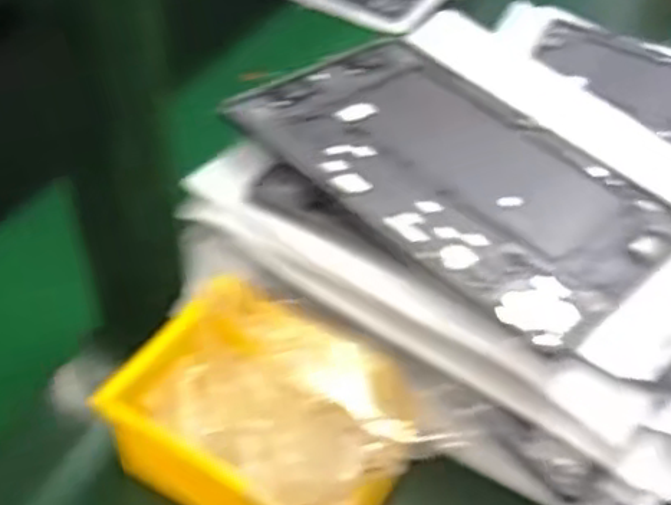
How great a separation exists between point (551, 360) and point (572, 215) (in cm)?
11.7

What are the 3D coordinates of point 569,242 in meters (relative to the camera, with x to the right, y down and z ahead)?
(0.135, -0.006, 0.514)

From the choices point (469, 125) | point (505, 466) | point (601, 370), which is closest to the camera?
point (601, 370)

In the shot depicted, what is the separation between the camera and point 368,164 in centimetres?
53.6

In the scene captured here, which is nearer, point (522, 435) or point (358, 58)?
point (522, 435)

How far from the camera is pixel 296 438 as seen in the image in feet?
1.610

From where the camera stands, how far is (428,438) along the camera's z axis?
0.472 meters

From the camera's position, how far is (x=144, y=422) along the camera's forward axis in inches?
18.94

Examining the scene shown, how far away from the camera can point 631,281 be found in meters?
0.502

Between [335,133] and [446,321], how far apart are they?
0.148 m

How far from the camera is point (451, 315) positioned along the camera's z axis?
1.556 ft

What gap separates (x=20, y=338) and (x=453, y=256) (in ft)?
1.047

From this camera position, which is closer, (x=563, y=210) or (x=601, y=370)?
(x=601, y=370)

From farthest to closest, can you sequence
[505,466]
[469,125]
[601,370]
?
[469,125], [505,466], [601,370]

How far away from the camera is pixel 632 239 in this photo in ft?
1.719

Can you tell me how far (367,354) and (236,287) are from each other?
82mm

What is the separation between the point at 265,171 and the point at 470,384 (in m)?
0.171

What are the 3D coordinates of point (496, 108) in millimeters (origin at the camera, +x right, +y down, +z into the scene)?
(108, -97, 598)

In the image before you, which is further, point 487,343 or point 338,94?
point 338,94

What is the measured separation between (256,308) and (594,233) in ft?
0.656

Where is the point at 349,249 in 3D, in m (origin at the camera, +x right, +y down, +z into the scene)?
(0.008, -0.002, 0.502)

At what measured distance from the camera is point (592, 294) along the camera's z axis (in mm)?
485

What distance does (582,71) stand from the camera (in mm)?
812
